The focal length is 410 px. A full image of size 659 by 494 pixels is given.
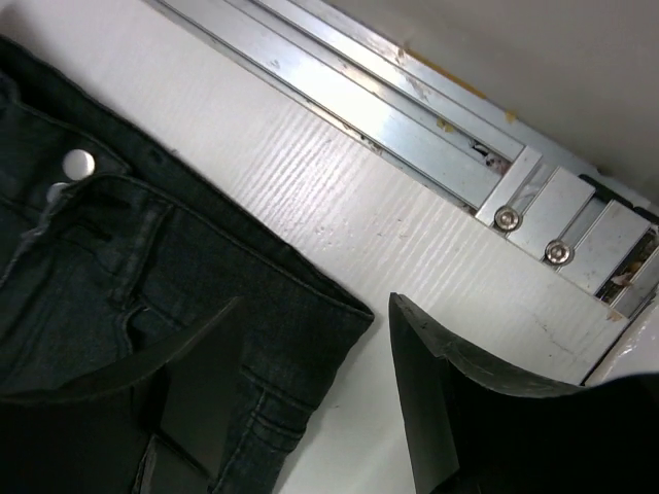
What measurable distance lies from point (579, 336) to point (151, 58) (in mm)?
267

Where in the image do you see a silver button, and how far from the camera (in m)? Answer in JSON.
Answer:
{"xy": [76, 163], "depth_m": 0.213}

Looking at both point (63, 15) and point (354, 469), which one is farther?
point (63, 15)

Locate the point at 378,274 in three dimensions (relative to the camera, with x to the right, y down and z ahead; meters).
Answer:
(0.023, 0.012, 0.205)

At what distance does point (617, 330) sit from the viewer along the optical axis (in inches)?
7.15

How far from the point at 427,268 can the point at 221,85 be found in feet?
0.48

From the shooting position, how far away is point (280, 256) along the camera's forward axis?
0.674 ft

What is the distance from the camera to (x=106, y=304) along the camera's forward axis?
21.3 cm

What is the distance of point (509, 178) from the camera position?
0.660 ft

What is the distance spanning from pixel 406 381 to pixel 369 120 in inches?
5.62

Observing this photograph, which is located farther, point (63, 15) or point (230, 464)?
point (63, 15)

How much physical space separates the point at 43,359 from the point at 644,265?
30.8 cm

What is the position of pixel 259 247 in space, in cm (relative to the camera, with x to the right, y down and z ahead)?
(-3.6, -0.1, 20.8)

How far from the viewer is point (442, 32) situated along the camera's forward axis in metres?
0.18

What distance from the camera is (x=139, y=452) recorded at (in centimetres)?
6.8

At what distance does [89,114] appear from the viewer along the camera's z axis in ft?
0.71

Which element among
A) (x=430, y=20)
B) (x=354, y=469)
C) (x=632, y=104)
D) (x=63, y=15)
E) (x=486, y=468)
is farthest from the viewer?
(x=63, y=15)

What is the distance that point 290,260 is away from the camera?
0.671 ft
